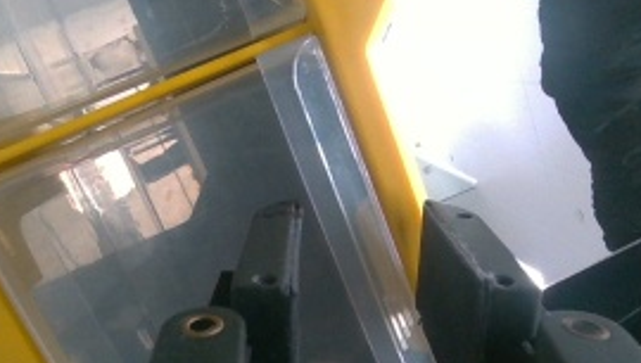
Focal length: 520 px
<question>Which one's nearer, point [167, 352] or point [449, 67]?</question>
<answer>point [167, 352]</answer>
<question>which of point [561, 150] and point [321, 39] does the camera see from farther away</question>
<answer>point [561, 150]</answer>
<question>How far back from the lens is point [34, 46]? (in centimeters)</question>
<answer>roughly 11.0 cm</answer>
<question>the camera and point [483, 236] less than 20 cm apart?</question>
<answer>yes</answer>
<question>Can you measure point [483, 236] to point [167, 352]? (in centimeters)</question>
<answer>roughly 5.2 cm</answer>
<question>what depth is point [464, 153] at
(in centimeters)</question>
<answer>roughly 232.4 cm</answer>
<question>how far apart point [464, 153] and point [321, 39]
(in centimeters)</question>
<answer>roughly 231.3 cm</answer>
